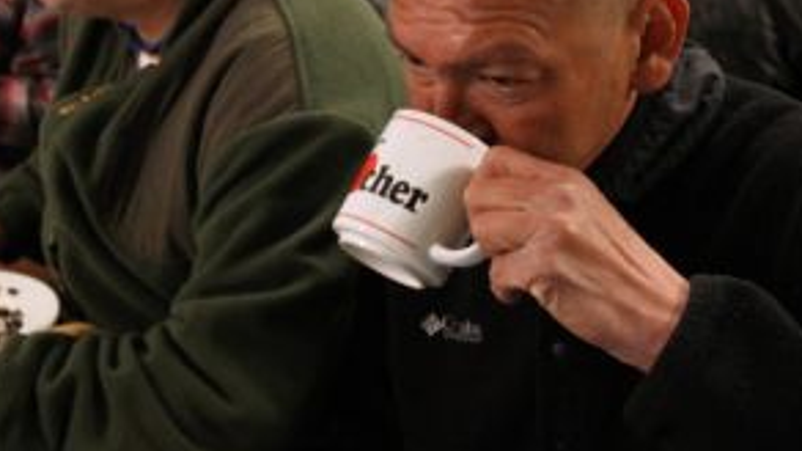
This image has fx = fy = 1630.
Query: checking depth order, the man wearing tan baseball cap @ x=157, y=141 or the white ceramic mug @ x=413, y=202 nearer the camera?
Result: The white ceramic mug, it seems.
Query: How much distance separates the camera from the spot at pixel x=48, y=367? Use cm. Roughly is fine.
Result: Roughly 131 cm from the viewpoint.
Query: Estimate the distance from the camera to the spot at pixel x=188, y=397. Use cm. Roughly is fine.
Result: Its depth is about 126 cm.
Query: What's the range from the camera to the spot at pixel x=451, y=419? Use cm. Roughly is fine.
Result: Somewhere near 125 cm.
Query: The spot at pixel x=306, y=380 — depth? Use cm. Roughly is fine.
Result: Close to 127 cm.
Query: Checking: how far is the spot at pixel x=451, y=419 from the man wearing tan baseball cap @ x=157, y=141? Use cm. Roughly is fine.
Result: Best guess: 38 cm.
